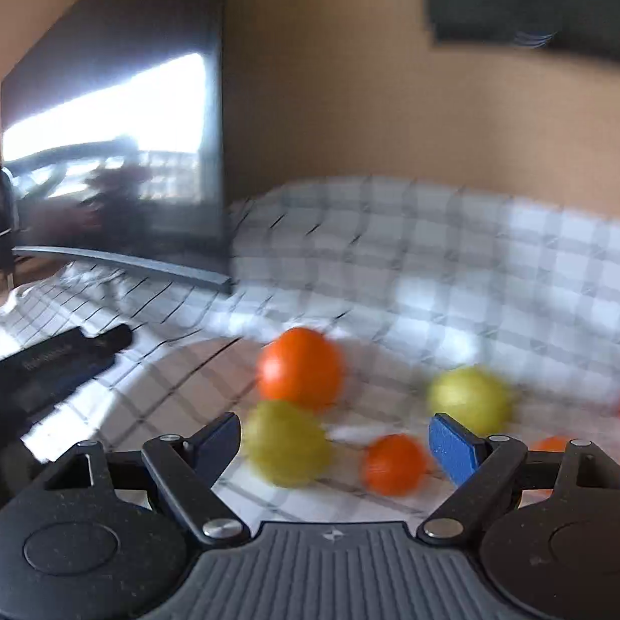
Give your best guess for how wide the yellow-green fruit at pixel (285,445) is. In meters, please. roughly 0.052 meters
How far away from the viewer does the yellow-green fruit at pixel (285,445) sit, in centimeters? roughly 22.5 centimeters
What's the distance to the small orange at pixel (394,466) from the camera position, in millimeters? roughly 225 millimeters
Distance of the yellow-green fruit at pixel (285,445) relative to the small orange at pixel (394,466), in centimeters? roughly 7.0 centimeters
